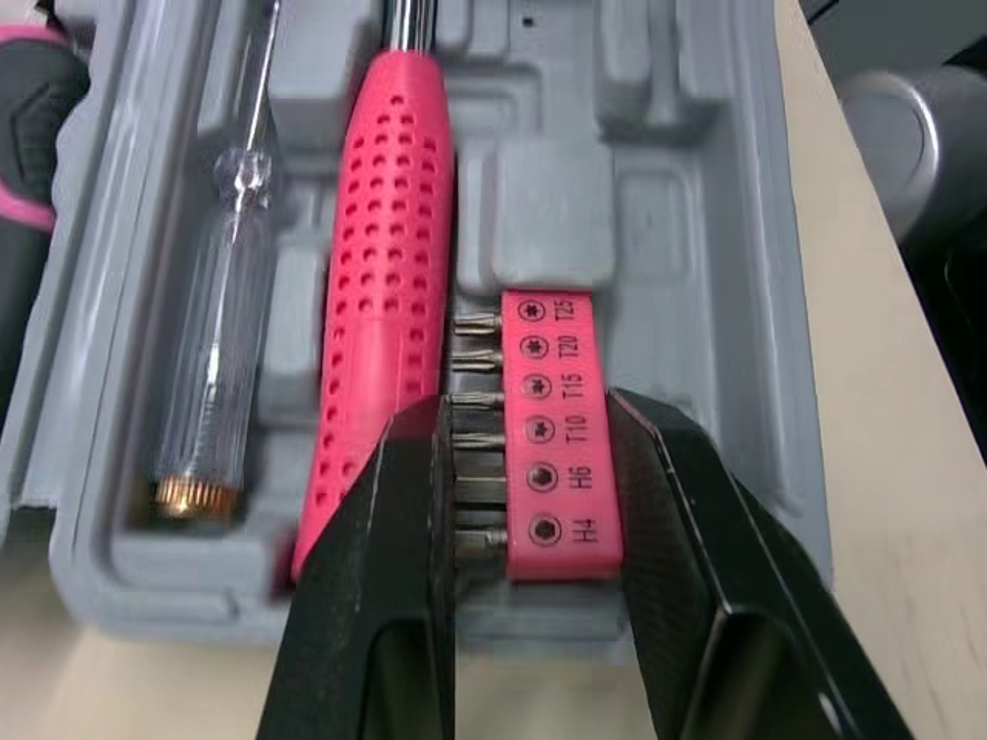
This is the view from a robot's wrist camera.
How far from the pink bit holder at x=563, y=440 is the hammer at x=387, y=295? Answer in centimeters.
4 centimeters.
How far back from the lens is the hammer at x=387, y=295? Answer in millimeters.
101 millimeters.
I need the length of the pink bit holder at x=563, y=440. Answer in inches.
2 inches.
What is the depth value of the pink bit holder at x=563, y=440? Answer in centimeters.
9 centimeters.
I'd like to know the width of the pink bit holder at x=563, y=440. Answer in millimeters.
16 millimeters.
